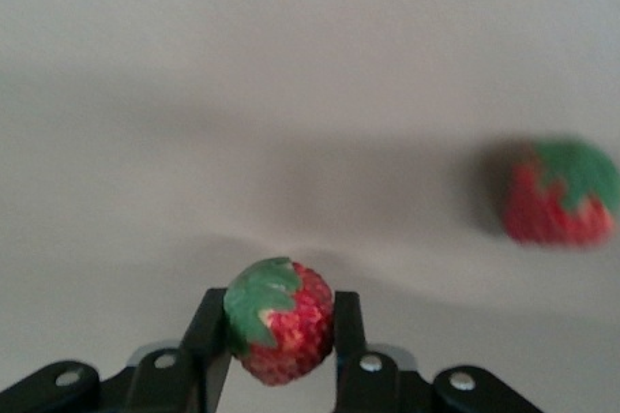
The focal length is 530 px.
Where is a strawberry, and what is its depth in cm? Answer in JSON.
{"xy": [278, 304], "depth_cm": 13.6}
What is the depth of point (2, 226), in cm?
17.9
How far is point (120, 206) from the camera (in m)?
0.18
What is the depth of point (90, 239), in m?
0.18
